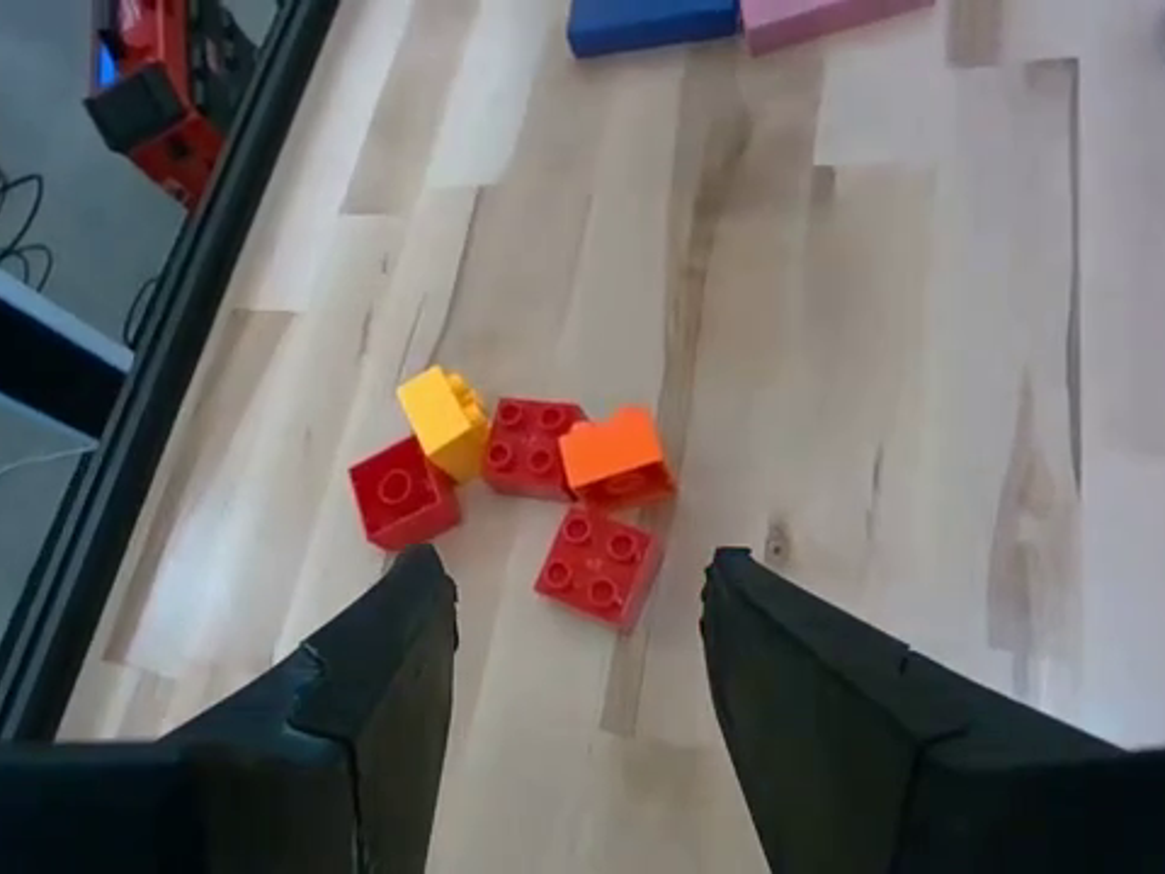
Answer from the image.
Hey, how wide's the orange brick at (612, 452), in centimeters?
3.1

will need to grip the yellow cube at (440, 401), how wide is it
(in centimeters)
2.5

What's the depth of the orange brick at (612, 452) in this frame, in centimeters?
25.6

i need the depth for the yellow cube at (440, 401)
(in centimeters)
28.8

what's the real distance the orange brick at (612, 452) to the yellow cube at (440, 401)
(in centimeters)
6.9

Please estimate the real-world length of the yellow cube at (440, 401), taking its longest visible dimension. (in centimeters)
4.2

